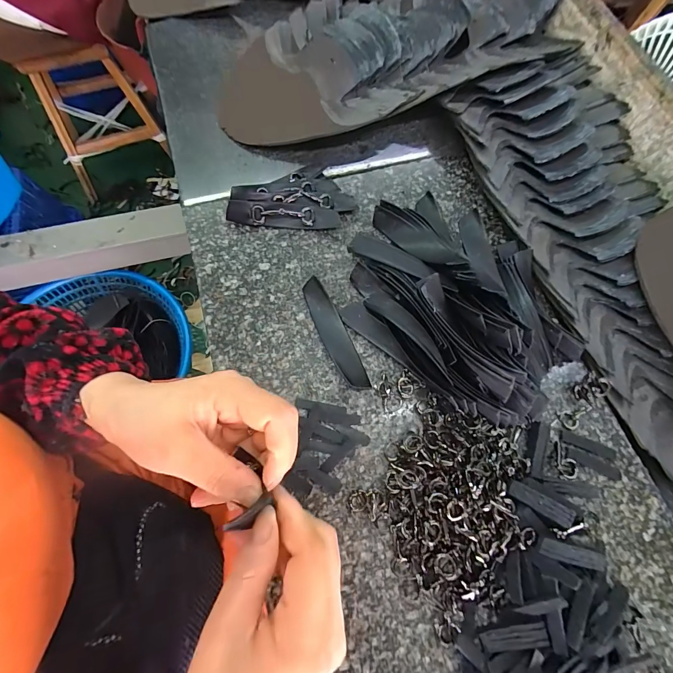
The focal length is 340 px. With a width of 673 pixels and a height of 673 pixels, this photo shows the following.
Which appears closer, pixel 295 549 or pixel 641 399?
pixel 295 549

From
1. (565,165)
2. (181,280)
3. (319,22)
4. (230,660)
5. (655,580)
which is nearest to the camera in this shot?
(230,660)

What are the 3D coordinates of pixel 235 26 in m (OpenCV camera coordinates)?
(-0.150, -0.460, 0.512)

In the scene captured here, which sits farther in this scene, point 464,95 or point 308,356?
point 464,95

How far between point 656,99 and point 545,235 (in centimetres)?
19.7

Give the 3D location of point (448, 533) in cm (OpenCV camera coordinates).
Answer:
(8.9, 15.7, 27.4)

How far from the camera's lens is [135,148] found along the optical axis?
1163 millimetres

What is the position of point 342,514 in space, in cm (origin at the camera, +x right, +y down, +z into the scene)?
(0.5, 14.8, 28.6)

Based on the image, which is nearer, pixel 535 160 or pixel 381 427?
pixel 381 427

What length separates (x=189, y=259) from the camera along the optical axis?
3.800 feet

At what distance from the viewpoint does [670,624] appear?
271 mm

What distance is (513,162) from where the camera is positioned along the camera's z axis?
408 mm

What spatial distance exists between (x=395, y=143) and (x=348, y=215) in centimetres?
12.8

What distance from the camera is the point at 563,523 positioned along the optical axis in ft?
0.896

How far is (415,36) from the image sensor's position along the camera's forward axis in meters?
0.443

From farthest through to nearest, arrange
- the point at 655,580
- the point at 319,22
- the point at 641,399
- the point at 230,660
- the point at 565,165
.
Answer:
the point at 319,22
the point at 565,165
the point at 641,399
the point at 655,580
the point at 230,660

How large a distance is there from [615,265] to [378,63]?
363 mm

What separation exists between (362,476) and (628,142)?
505 millimetres

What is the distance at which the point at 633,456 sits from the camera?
314 millimetres

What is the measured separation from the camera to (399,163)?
418mm

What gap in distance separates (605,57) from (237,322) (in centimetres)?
54.3

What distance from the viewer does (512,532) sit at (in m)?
0.269

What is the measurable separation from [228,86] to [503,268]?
40.7 cm
